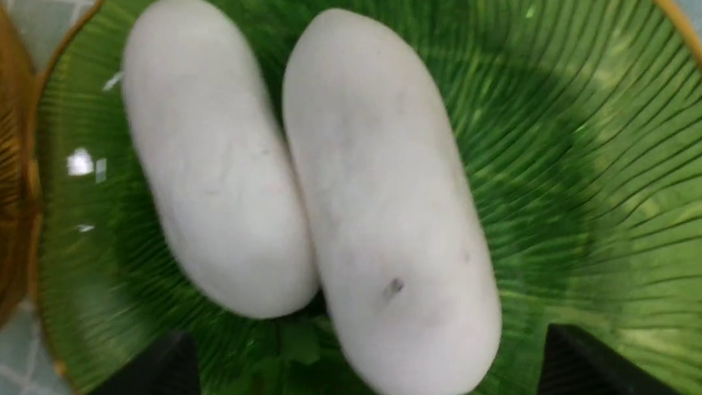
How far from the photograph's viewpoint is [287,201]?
0.19 metres

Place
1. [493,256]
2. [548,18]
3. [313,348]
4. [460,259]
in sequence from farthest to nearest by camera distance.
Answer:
1. [313,348]
2. [493,256]
3. [548,18]
4. [460,259]

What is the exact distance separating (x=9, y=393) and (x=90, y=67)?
0.19 meters

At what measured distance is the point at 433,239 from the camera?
0.524ft

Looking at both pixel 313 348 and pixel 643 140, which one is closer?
pixel 643 140

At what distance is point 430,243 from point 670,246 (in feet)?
0.22

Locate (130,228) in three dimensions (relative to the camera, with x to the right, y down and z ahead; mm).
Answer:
(-94, 13, 254)

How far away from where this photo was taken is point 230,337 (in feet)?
0.81

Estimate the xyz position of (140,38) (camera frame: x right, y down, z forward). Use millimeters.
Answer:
(-71, -53, 203)

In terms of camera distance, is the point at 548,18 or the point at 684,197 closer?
the point at 684,197

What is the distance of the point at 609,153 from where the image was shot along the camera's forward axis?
18.6 centimetres

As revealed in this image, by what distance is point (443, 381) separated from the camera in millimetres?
167

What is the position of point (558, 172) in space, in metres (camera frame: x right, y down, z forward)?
(0.068, -0.008, 0.197)

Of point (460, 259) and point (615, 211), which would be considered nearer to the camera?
point (460, 259)

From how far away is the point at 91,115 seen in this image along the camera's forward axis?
0.24 meters

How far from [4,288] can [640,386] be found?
27.6cm

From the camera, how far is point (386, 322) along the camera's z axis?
16.8 cm

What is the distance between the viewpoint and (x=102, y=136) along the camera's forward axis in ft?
0.81

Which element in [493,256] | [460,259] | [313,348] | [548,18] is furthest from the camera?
[313,348]

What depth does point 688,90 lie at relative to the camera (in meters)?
0.15

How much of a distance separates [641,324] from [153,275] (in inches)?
7.39

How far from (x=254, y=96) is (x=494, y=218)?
0.301 feet

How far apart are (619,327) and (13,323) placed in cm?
28.9
